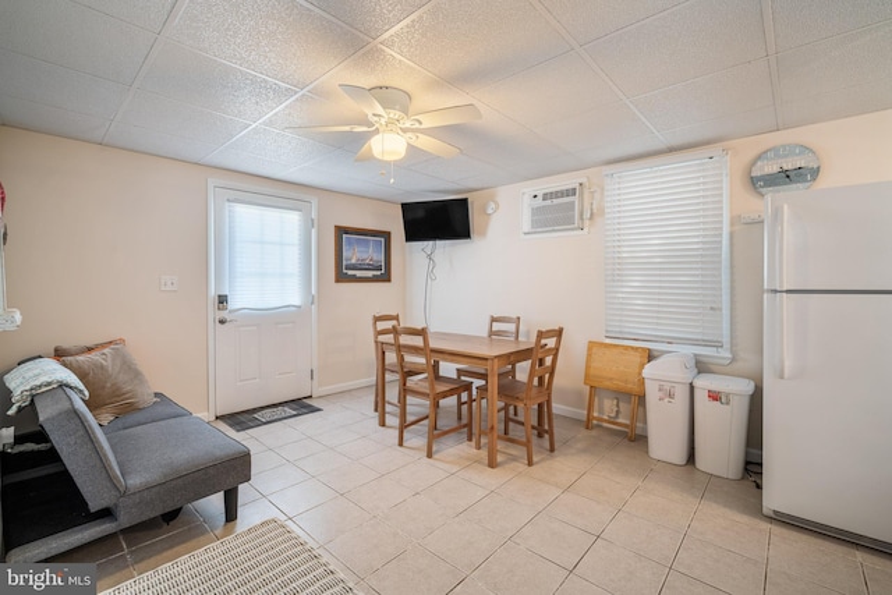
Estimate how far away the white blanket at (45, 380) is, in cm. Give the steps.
Edges: (6, 411), (89, 393)
Real size ≈ 38.8 cm
Size in pixels = sqrt((89 - 6)^2 + (411 - 393)^2) = 85 px
Focal length ≈ 390 px
Depth = focal length * real size / size in pixels = 390 * 38.8 / 85 = 178.0 cm
